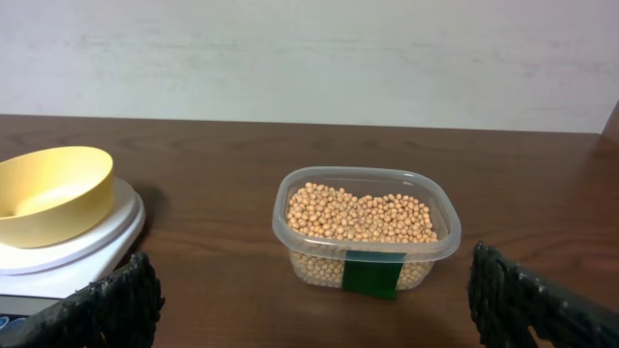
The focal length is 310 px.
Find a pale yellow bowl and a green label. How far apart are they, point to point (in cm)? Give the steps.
Pale yellow bowl: at (56, 180), depth ≈ 33.3 cm
Green label: at (370, 276), depth ≈ 27.1 cm
Difference across the image ≈ 33.4 cm
Depth difference = 33.3 - 27.1 = 6.2 cm
Total distance = √(difference across the image² + depth difference²) = √(33.4² + 6.2²) = 34.0 cm
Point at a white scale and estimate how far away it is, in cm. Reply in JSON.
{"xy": [45, 272], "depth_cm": 27.6}
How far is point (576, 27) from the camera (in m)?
0.522
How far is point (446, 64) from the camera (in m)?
0.558
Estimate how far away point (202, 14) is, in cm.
52.6
